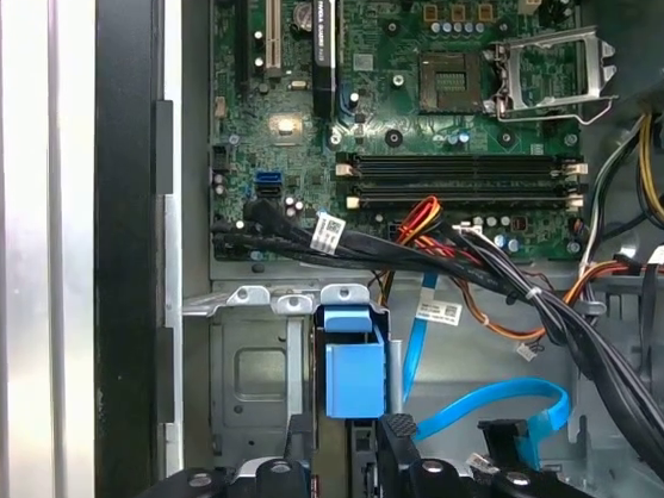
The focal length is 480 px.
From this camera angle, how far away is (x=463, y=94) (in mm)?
316

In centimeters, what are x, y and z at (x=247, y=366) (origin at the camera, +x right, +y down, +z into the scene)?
(-5.7, 7.9, 31.8)

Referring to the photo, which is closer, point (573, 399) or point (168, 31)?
point (168, 31)

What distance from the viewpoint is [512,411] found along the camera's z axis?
32.9cm

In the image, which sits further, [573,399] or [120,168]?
[573,399]

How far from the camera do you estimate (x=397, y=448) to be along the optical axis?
0.437ft

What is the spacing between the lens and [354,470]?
172 mm

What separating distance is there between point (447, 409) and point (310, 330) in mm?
89

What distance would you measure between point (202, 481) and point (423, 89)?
0.279 m

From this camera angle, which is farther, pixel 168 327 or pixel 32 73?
pixel 32 73

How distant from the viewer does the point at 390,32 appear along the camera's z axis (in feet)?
1.042

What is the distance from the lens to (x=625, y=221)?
12.94 inches

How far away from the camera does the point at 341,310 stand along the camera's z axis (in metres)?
0.170

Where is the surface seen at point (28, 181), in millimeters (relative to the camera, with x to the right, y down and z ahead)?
(-212, -47, 322)

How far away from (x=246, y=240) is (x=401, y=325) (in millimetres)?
127

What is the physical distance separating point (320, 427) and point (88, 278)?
0.745ft

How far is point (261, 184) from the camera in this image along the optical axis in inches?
12.00

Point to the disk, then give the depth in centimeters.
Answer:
[353,365], 16.9 centimeters
